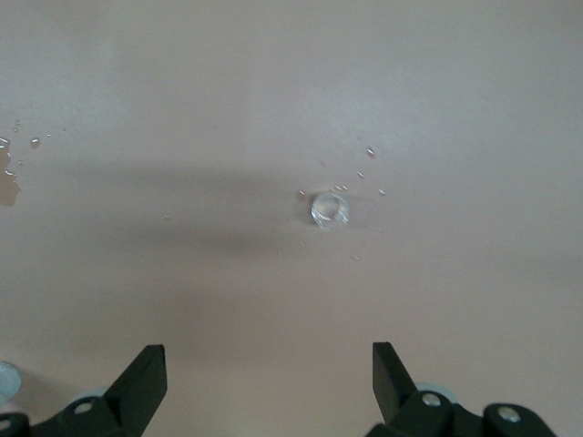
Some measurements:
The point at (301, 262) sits 0.577 meters from the camera.
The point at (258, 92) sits 0.523 meters from the camera.
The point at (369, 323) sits 0.597 meters from the camera.
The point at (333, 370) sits 0.617 meters from the camera.
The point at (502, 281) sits 0.574 meters from the camera.
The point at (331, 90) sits 0.520 meters from the camera.
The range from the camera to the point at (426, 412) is 0.098 meters.
